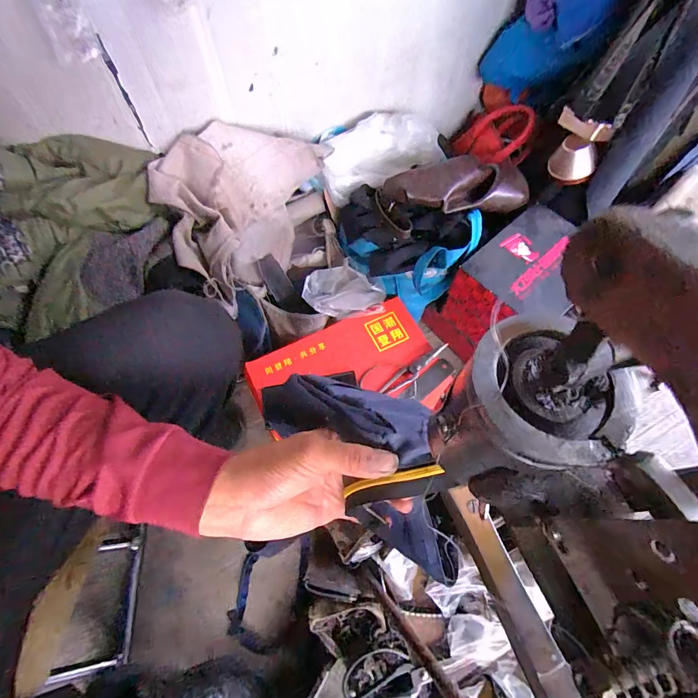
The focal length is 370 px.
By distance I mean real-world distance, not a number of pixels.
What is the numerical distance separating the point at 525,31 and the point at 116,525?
1041 mm

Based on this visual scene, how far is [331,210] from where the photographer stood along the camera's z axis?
67.3 cm

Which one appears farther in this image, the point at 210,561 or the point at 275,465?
the point at 210,561

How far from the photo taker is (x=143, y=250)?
0.518 m

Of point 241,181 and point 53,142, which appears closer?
point 53,142

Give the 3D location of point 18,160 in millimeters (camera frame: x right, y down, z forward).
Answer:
(-391, -224, 436)

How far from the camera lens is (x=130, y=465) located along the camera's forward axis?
257 millimetres

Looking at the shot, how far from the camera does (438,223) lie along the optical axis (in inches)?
22.56

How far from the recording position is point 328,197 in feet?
2.174

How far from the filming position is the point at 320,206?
2.243ft

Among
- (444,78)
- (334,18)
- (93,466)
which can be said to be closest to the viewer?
(93,466)

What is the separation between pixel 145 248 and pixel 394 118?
1.551 feet

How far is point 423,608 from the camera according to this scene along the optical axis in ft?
1.763

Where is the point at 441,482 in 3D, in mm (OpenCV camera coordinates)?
(66, 95, 263)

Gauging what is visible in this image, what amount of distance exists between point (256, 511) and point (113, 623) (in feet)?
1.578

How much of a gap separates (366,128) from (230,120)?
233mm

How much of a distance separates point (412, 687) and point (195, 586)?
13.36 inches

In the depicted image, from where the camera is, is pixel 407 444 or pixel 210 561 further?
pixel 210 561

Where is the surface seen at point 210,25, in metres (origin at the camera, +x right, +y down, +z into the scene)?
(-0.173, -0.406, 0.462)

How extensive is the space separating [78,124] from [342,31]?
1.321ft

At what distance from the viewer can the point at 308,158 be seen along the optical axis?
1.946ft

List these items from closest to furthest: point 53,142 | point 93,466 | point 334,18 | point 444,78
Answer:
point 93,466, point 53,142, point 334,18, point 444,78

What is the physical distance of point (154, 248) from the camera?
20.54 inches
